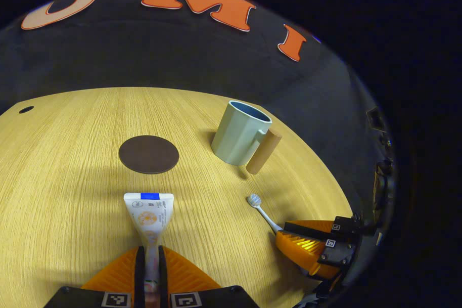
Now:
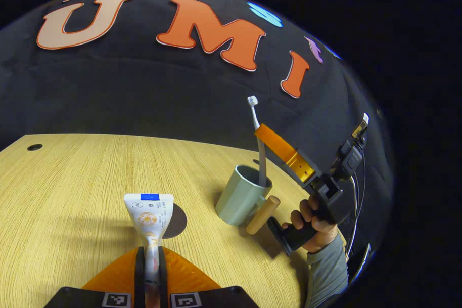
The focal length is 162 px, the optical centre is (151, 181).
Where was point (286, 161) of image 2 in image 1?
moved
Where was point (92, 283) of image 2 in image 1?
on the gripper
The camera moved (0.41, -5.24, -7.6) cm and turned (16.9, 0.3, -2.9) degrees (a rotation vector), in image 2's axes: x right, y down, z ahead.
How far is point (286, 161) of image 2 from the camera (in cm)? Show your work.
In image 1: it moved, so can't triangulate
Depth ≈ 14.5 cm
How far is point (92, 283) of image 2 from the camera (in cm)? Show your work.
In image 1: it moves with the camera, so can't triangulate
Depth ≈ 7.8 cm
